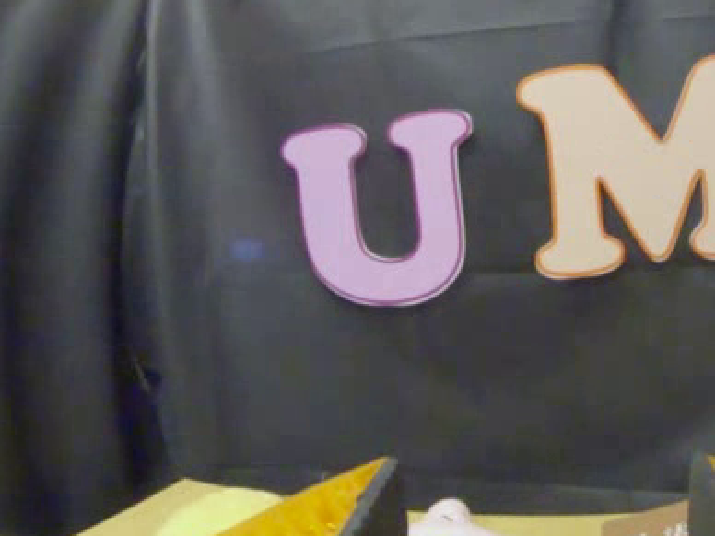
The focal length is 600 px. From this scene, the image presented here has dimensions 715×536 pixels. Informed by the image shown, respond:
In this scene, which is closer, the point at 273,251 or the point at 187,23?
the point at 273,251

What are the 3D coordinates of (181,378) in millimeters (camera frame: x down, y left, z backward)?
(233, 343, -1097)

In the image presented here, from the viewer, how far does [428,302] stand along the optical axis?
0.906 meters

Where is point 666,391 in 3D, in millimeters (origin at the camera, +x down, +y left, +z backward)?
(203, -410, -735)

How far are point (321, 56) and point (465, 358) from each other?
2.101ft

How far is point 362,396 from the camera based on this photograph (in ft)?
3.162

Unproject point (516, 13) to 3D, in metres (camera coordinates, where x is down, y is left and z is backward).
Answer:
(-0.458, -0.226, -0.847)

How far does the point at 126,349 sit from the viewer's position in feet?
3.693

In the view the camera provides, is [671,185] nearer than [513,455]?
Yes

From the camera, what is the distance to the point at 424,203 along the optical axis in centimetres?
91.0

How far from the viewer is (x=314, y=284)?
1.006m

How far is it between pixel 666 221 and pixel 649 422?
0.328 m

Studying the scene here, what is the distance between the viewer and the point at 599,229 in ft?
2.552

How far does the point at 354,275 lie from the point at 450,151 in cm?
26.8

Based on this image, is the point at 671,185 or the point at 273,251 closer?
the point at 671,185

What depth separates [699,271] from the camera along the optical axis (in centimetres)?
71.1

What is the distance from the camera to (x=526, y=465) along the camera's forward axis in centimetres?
83.8

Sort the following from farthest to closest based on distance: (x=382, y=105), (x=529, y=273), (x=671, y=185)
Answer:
(x=382, y=105) → (x=529, y=273) → (x=671, y=185)

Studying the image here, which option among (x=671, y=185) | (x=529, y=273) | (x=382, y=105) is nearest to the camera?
(x=671, y=185)

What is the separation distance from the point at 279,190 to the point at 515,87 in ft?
1.466

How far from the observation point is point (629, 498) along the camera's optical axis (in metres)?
0.756

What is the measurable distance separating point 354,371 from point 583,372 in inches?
14.33

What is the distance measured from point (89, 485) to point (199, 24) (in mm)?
1038
